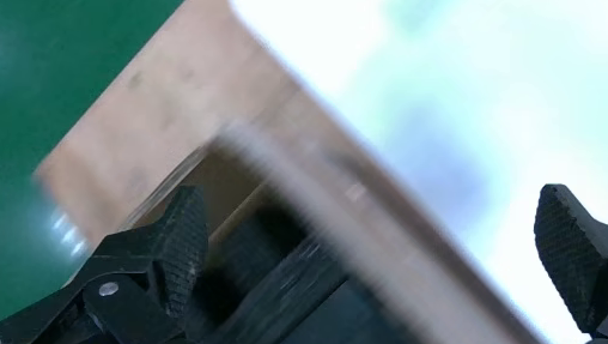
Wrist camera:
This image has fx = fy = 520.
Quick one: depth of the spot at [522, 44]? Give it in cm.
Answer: 36 centimeters from the camera.
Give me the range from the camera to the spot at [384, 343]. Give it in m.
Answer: Approximately 0.39 meters.
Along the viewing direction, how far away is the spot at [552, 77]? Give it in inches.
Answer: 14 inches.
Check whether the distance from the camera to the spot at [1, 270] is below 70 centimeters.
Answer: yes
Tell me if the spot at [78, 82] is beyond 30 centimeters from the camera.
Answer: yes
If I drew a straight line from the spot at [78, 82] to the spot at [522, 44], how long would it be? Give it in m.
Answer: Straight line: 0.35 meters.
